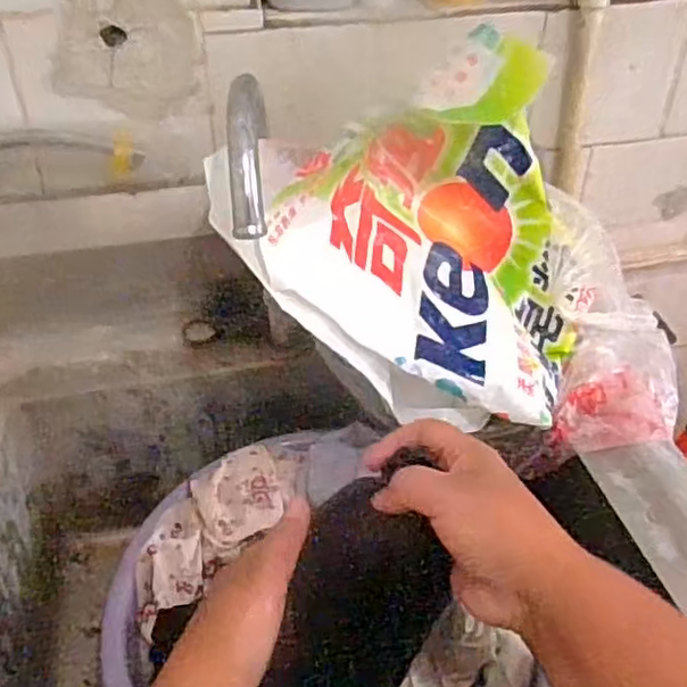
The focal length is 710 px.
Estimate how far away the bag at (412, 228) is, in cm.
55.6
